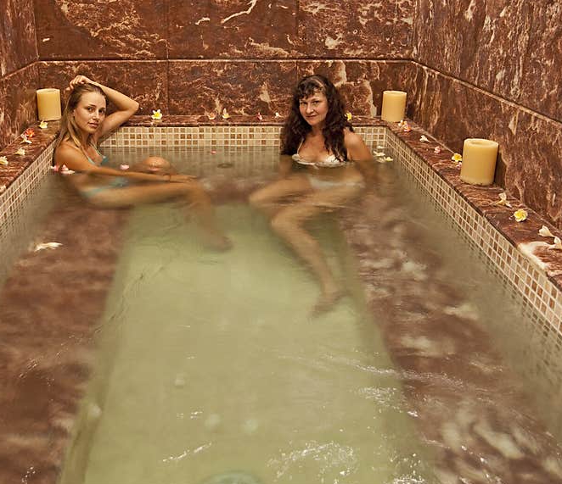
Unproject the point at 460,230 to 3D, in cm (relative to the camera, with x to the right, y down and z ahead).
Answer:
(76, -5, 292)

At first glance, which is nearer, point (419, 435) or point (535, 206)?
point (419, 435)

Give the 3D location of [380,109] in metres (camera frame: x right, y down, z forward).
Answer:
(0.69, -0.91, 4.69)

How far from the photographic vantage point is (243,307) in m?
2.29

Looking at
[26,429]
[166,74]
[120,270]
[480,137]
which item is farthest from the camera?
[166,74]

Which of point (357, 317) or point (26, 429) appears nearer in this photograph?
point (26, 429)

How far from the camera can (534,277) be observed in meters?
2.25

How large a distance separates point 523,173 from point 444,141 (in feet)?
3.58

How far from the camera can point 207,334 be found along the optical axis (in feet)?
6.90

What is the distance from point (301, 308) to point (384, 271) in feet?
1.50

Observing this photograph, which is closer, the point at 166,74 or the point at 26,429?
the point at 26,429

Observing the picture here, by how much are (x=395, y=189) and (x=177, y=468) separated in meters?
2.30

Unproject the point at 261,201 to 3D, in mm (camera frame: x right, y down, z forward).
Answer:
(-95, -202, 3349)

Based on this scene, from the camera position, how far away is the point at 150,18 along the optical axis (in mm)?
4302

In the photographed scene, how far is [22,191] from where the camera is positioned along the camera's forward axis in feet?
10.4

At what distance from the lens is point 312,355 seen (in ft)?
6.56

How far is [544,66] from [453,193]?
0.69m

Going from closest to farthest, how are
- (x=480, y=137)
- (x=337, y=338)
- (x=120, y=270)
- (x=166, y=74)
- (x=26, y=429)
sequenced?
1. (x=26, y=429)
2. (x=337, y=338)
3. (x=120, y=270)
4. (x=480, y=137)
5. (x=166, y=74)

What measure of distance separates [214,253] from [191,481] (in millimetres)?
1311

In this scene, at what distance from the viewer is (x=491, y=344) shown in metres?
2.10

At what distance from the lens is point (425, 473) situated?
1550 mm

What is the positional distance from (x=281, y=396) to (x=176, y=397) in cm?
28

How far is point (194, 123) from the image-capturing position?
4.33m
